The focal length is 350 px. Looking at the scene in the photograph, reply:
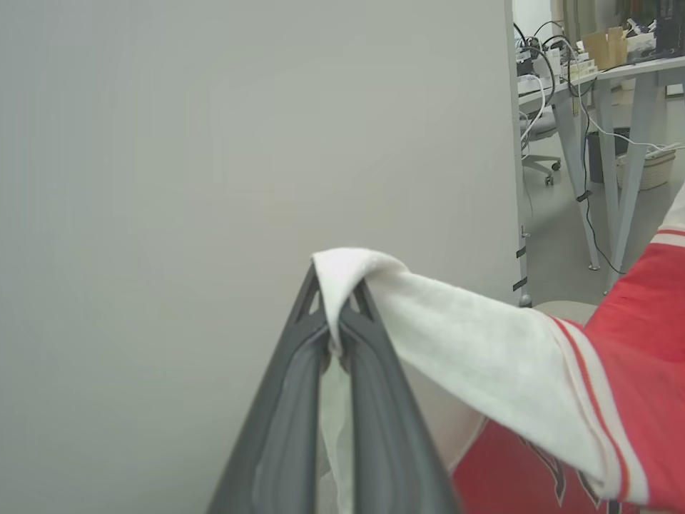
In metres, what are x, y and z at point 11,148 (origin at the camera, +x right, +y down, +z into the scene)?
(-0.409, -0.135, 0.389)

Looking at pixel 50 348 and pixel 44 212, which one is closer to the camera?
pixel 44 212

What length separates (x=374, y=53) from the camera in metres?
0.59

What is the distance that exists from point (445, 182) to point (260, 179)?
0.39 meters

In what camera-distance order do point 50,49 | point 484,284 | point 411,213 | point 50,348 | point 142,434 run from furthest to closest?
point 484,284
point 411,213
point 142,434
point 50,348
point 50,49

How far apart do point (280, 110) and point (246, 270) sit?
26.3cm

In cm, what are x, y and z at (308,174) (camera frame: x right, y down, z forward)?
(-5.7, -14.0, 58.2)

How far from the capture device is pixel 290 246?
1.955ft

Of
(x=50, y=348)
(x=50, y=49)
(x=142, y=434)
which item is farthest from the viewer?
(x=142, y=434)

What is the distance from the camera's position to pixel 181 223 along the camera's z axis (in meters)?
0.51

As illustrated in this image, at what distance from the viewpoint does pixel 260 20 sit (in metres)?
0.49

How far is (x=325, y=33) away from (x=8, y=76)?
434 mm

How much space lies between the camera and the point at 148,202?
477 mm

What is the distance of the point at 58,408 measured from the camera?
48.5cm

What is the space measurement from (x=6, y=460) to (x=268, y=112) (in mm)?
652

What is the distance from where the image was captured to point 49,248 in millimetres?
432

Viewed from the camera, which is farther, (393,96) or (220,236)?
(393,96)

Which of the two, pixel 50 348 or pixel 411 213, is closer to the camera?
pixel 50 348

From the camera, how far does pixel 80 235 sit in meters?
0.45

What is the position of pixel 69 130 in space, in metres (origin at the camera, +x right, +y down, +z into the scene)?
(-0.350, -0.162, 0.413)

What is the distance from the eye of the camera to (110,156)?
17.38 inches

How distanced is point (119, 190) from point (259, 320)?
298 mm

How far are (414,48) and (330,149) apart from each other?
24.7 centimetres
